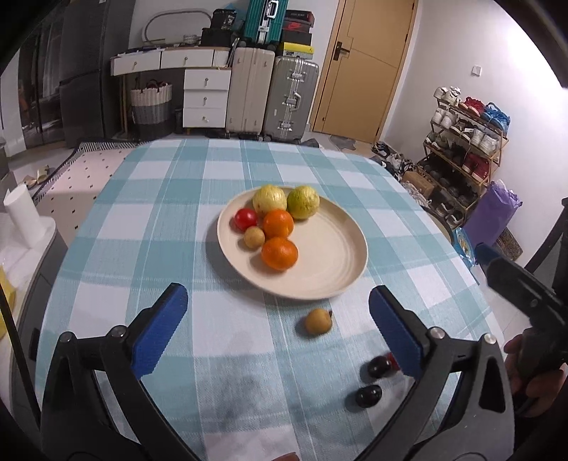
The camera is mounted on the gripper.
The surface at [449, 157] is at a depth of 129.1 centimetres.
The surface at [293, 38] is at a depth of 126.8 centimetres.
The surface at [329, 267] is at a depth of 27.9 centimetres.
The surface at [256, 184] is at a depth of 40.0 centimetres.
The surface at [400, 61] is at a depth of 171.0 centimetres.
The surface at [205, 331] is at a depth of 18.8 centimetres.
